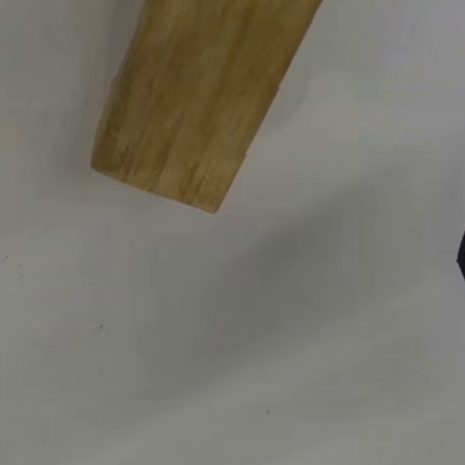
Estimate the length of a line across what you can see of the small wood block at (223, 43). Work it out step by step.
Physical size: about 2.9 cm
Endpoints: (143, 8), (285, 71)
Apparent size = sqrt((285 - 143)^2 + (71 - 8)^2) = 155 px
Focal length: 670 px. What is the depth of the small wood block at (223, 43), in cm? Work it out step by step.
Distance = focal length * physical size / apparent size = 670 * 2.9 / 155 = 12.5 cm
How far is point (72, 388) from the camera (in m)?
0.224
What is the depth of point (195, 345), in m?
0.210
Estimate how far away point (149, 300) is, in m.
0.201
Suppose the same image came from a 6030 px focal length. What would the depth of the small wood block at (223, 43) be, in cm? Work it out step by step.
Distance = focal length * physical size / apparent size = 6030 * 2.9 / 155 = 112.8 cm
